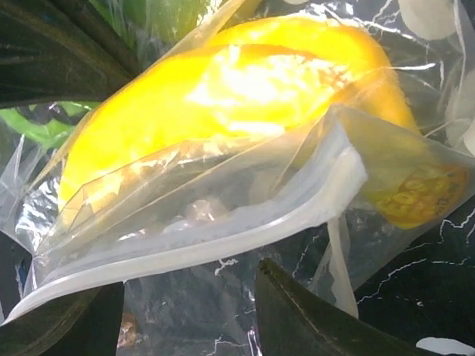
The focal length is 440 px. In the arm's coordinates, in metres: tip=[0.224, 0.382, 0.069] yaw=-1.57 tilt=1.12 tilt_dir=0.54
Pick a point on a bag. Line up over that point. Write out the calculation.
Bag: at (156, 205)
Where the gripper would land: (170, 261)
Offset right in the picture: about 0.021 m (measured parallel to the ground, though from here the point appears left of the landing spot)
Offset up in the picture: about 0.019 m
Picture right, in the arm's axes = (cos(yaw), sin(yaw)) = (cos(-1.57), sin(-1.57)) = (0.001, -1.000)
Picture up, in the arm's axes = (-sin(yaw), cos(yaw)) = (1.000, 0.001)
Move = offset right * picture right + offset up * picture up = 0.021 * (0.001, -1.000) + 0.019 * (1.000, 0.001) = (0.019, -0.021) m
Target = tip + move = (0.224, 0.382) + (0.019, -0.021) = (0.243, 0.361) m
Length of the move = sqrt(0.019^2 + (-0.021)^2) = 0.028 m
Lined up before moving (within 0.02 m)? 0.028 >= 0.02, so no
